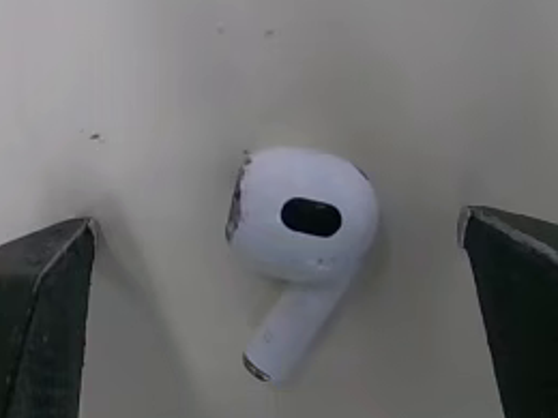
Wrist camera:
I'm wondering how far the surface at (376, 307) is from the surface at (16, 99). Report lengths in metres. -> Approximately 0.053 m
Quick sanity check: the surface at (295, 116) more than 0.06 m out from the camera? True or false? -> True
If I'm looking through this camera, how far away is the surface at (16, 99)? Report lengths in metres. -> Approximately 0.100 m
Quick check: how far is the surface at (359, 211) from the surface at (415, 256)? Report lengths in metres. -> Approximately 0.014 m
